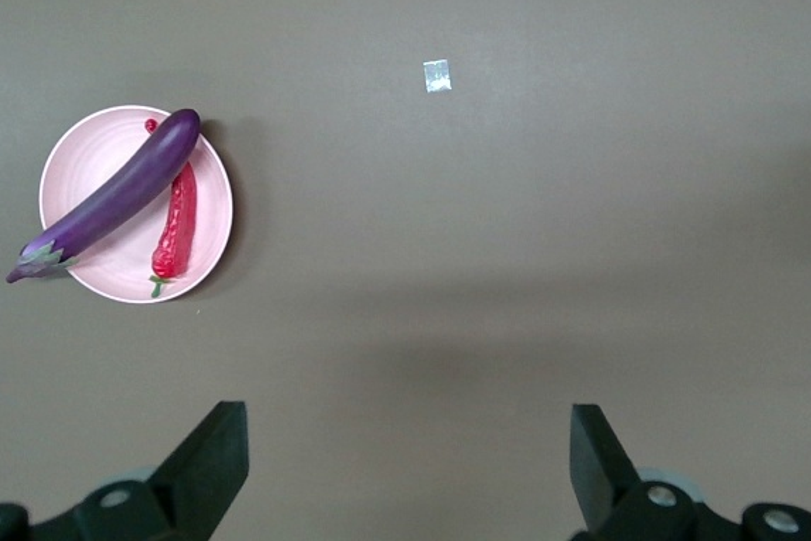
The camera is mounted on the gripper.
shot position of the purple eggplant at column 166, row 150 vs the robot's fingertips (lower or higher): Higher.
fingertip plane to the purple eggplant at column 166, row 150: 13.8 inches.
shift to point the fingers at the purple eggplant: Left: 9.8 inches; up: 3.3 inches.
